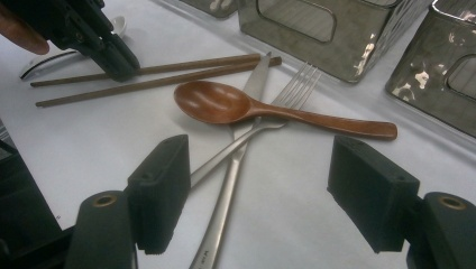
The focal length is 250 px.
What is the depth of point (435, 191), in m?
0.170
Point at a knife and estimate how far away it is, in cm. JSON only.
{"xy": [259, 71], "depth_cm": 24.7}
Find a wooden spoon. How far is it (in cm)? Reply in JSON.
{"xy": [212, 102], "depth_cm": 20.7}
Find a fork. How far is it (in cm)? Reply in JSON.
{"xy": [291, 98], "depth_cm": 22.6}
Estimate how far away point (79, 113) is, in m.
0.237
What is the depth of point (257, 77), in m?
0.242
